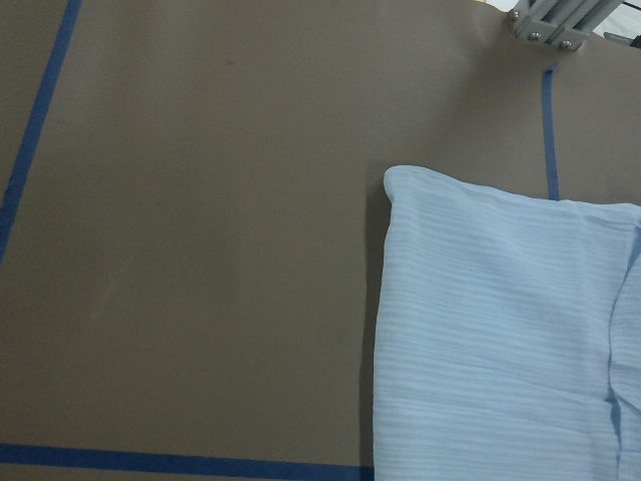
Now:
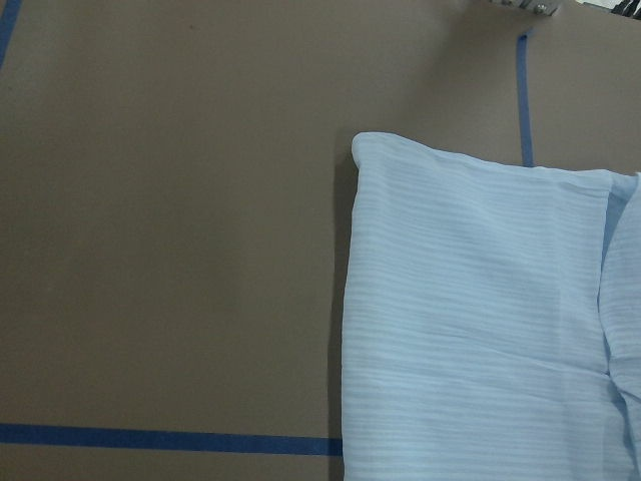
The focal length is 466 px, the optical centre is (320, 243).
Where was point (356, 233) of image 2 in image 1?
[387, 264]
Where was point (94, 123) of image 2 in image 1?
[138, 155]
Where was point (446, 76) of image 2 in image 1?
[474, 110]
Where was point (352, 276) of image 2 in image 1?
[383, 306]
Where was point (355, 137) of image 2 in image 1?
[387, 171]
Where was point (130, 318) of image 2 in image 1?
[171, 345]
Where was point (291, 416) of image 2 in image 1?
[325, 444]
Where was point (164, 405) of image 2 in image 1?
[203, 431]
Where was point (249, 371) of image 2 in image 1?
[285, 399]
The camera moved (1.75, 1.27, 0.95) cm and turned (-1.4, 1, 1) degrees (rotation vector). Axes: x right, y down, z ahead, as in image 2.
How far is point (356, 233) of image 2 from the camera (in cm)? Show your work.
Match in image 1: (387, 264)
Lens distortion: small
Corrected for the turn = (387, 264) rotated by (1.4, -1, -1) degrees = (379, 251)
Shift in x = 379 − 356 = 23 px
Pixels from centre = 379 − 320 = 59 px
Depth = (focal length × move right − pixels from centre × move ahead) ÷ shift = (466 × 1.75 − 59 × 0.95) ÷ 23 = (815.5 − 56.05) ÷ 23 = 759.45 ÷ 23 = 33.0 cm
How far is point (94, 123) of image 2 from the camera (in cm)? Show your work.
Match in image 1: (138, 155)
Lens distortion: small
Corrected for the turn = (138, 155) rotated by (1.4, -1, -1) degrees = (126, 146)
Shift in x = 126 − 94 = 32 px
Pixels from centre = 126 − 320 = -194 px
Depth = (focal length × move right − pixels from centre × move ahead) ÷ shift = (466 × 1.75 − (-194) × 0.95) ÷ 32 = (815.5 − (-184.3)) ÷ 32 = 999.8 ÷ 32 = 31.2 cm
